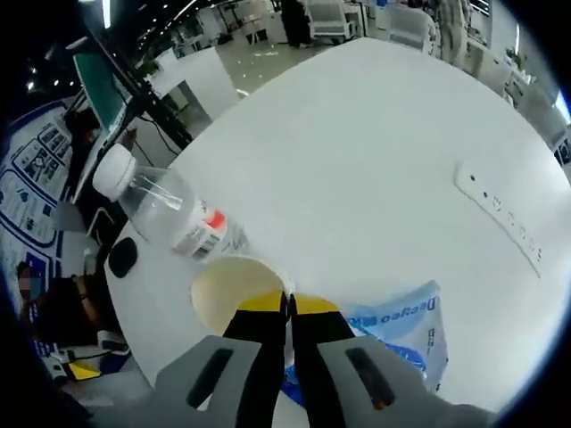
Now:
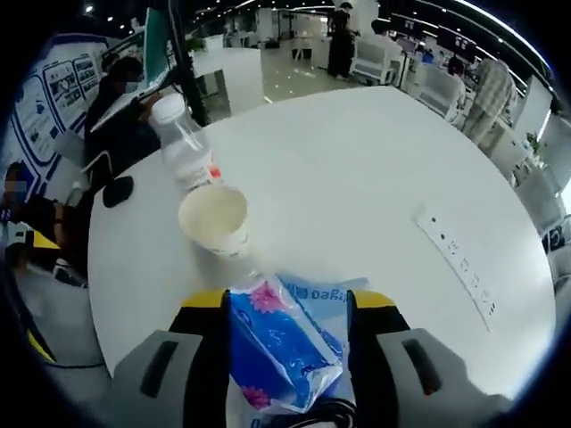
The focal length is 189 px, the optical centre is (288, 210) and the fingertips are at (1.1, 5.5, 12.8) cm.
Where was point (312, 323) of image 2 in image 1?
[391, 348]
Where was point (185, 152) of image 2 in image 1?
[165, 215]
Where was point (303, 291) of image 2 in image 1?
[371, 319]
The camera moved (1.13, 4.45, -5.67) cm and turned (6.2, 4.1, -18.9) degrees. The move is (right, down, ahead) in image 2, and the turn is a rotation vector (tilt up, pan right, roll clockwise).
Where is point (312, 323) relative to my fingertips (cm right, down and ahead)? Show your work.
In image 1: (391, 348)
Lens distortion: too large to triangulate
Depth by eye ≈ 16.6 cm
Right of the camera ≈ 2.5 cm
Down from the camera ≈ 11.5 cm
From the fingertips = (right, down, depth) - fingertips = (2.5, 11.5, 16.6) - (1.1, 5.5, 12.8) = (1.4, 6.0, 3.8) cm
Between the fingers? no
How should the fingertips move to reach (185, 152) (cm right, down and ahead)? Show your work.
In image 1: (165, 215)
Lens distortion: too large to triangulate
Depth by eye ≈ 15.9 cm
Right of the camera ≈ -10.1 cm
Down from the camera ≈ -5.7 cm
From the fingertips = (right, down, depth) - fingertips = (-10.1, -5.7, 15.9) - (1.1, 5.5, 12.8) = (-11.2, -11.2, 3.1) cm
Between the fingers? no
